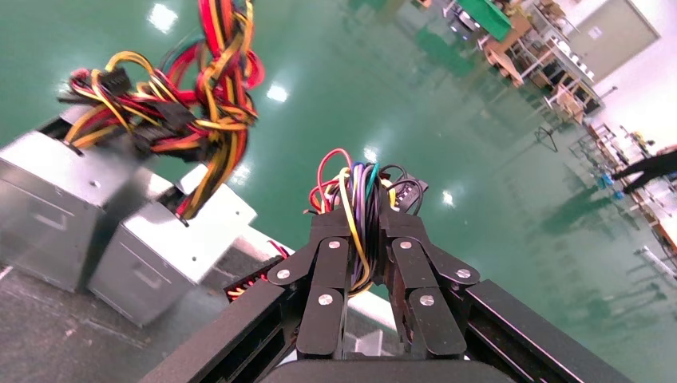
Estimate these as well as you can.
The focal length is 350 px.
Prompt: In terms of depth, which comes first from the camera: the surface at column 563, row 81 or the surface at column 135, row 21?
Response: the surface at column 135, row 21

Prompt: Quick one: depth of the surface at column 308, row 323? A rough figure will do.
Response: 3in

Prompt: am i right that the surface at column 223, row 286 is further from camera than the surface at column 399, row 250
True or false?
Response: true

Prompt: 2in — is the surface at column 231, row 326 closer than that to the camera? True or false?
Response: false

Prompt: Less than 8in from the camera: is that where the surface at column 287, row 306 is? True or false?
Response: true

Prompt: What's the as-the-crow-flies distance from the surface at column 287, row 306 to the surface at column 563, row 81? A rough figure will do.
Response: 252in

